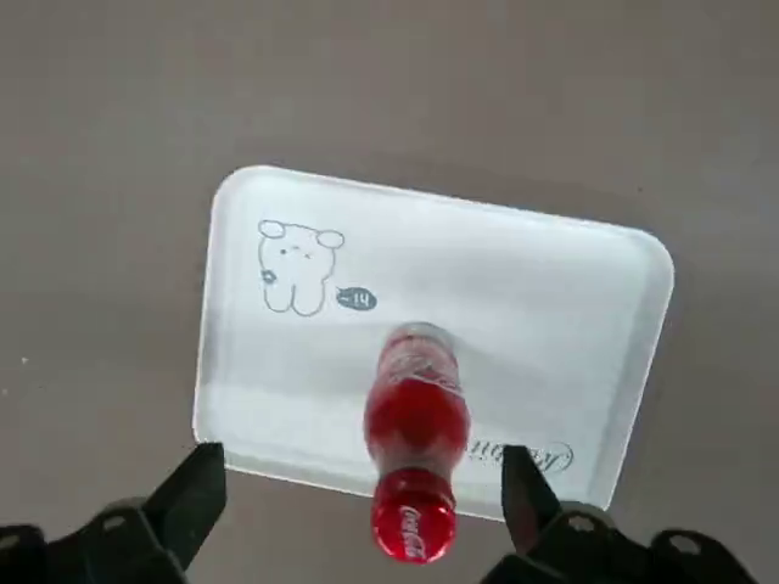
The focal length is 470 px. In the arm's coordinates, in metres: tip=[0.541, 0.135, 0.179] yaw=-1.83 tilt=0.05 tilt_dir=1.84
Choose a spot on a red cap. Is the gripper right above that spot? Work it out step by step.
Red cap: pixel (414, 529)
Spot straight below the gripper: (384, 379)
Gap right in the picture ≈ 0.016 m
Gap up in the picture ≈ -0.024 m
Picture right, in the arm's axes = (cos(yaw), sin(yaw)) = (cos(-1.83), sin(-1.83)) = (-0.256, -0.967)
Picture up, in the arm's axes = (-sin(yaw), cos(yaw)) = (0.967, -0.256)
Move = gap right × picture right + gap up × picture up = 0.016 × (-0.256, -0.967) + (-0.024) × (0.967, -0.256) = (-0.027, -0.009) m
Target = tip + move = (0.541, 0.135) + (-0.027, -0.009) = (0.514, 0.126) m
Length of the move = √((-0.027)² + (-0.009)²) = 0.028 m
Lined up (within 0.02 m)? 0.028 ≥ 0.02, so no
